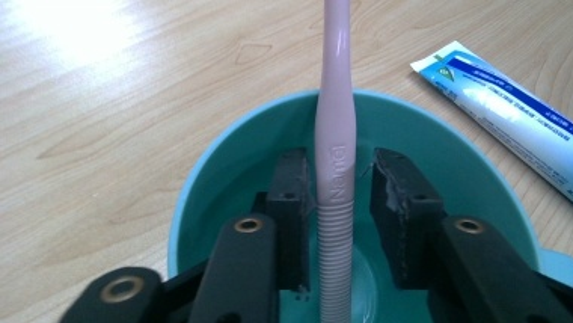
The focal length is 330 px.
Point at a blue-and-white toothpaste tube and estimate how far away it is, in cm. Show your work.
Location: (530, 127)
Opposite edges: (521, 161), (560, 113)
Size in pixels = √((560 - 521)² + (161 - 113)²) = 62 px
Real size ≈ 3.8 cm
Distance = focal length × real size / size in pixels = 330 × 3.8 / 62 = 20.2 cm
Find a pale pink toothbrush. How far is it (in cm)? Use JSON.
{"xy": [337, 151], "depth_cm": 9.2}
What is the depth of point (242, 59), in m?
0.222
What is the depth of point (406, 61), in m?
0.250
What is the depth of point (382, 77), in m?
0.238
